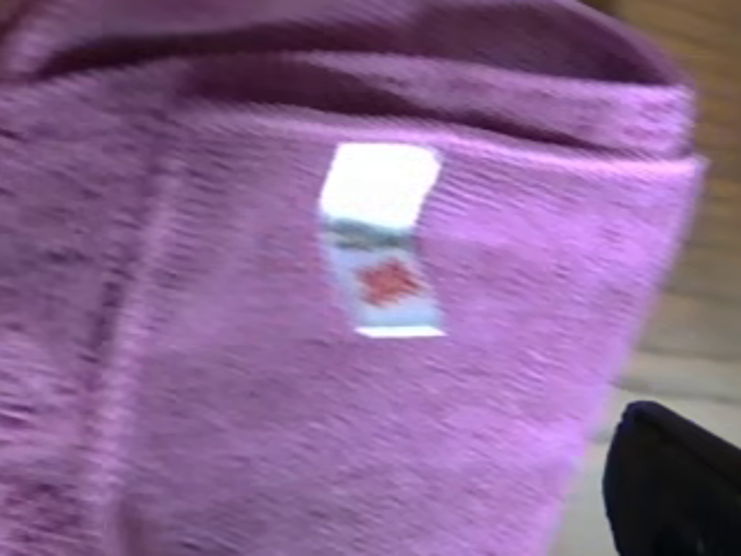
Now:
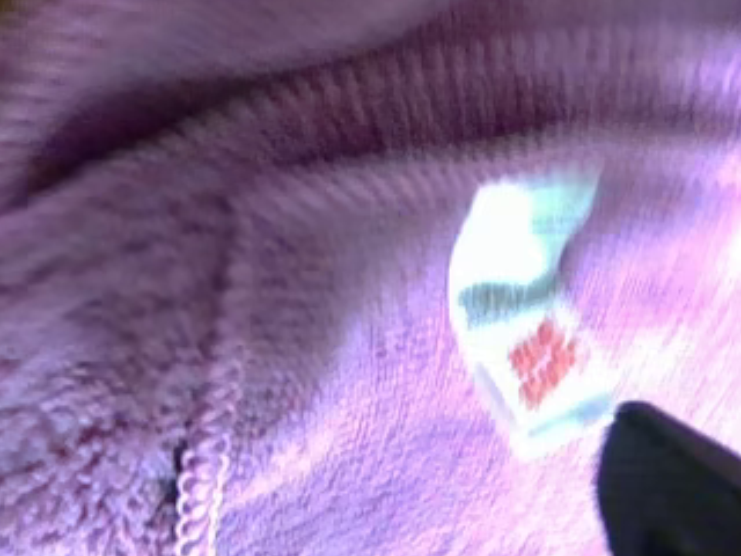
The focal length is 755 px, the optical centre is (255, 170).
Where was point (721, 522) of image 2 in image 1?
on the gripper
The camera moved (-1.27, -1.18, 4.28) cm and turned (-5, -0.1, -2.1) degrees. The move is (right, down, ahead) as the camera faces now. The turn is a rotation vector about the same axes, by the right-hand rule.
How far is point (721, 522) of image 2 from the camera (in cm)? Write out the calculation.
In image 1: it moves with the camera, so can't triangulate
Depth: about 7.0 cm
